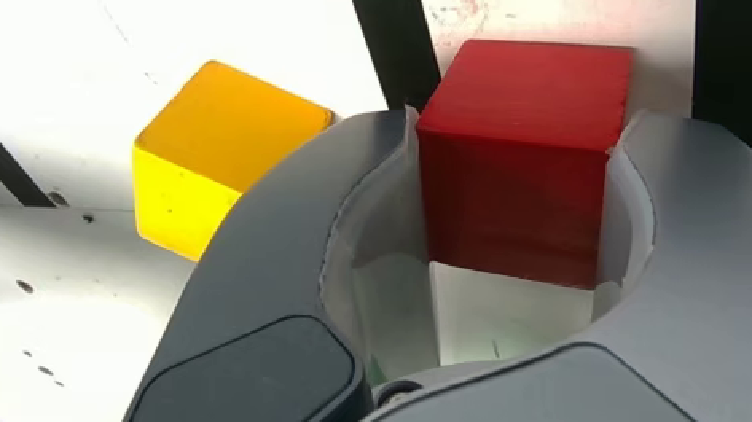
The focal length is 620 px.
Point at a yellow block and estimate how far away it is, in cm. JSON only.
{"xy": [231, 125], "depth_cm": 16.9}
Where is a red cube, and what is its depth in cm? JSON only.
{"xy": [521, 121], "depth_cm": 11.9}
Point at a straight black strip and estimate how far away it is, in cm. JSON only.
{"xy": [26, 190], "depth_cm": 26.2}
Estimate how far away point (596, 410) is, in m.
0.058
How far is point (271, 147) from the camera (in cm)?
16.8
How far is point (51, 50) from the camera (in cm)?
19.9
